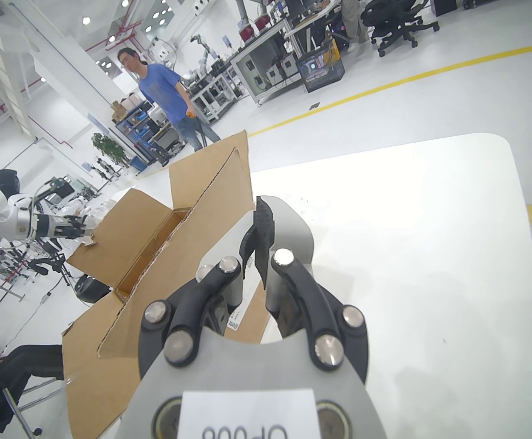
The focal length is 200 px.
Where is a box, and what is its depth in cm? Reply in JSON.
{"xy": [146, 240], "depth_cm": 47.9}
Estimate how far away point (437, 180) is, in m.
0.33
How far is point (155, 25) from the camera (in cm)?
500.0
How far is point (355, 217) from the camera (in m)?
0.39
